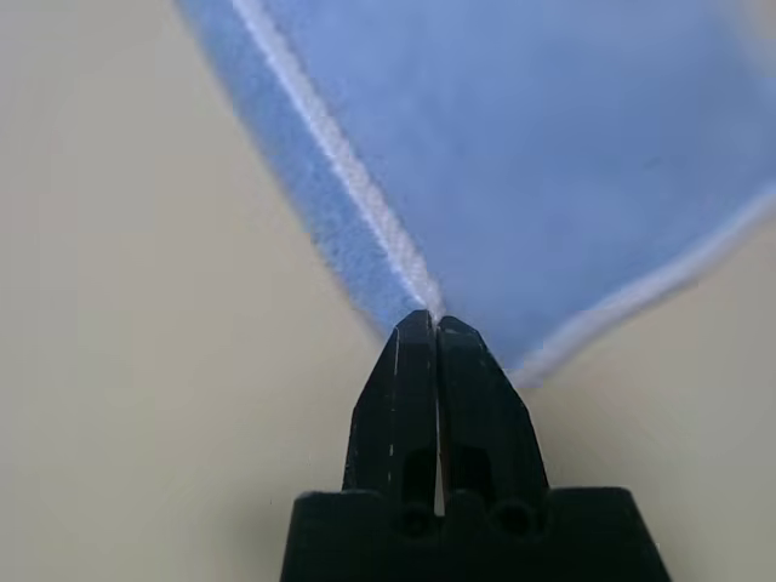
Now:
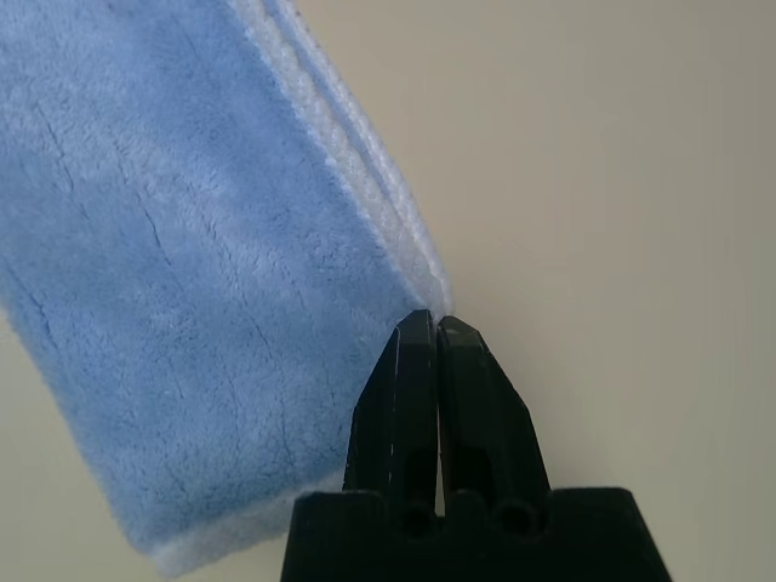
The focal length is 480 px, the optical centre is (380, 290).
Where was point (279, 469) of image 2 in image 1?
hidden
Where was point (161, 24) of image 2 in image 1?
out of view
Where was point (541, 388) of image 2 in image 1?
[698, 355]
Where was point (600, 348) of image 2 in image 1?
[766, 319]
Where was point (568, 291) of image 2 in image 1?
[723, 255]
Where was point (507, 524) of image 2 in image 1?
on the gripper
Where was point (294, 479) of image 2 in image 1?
hidden
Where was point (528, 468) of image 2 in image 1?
on the gripper
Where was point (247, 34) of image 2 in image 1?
out of view
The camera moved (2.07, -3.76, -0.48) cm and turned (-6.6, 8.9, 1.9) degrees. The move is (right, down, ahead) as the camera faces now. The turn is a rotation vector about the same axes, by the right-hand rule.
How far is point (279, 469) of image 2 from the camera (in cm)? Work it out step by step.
Same point in image 1: hidden, so can't triangulate
Estimated depth ~ 13.0 cm
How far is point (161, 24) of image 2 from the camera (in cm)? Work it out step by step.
Same point in image 1: out of view, so can't triangulate
Estimated depth ~ 13.6 cm
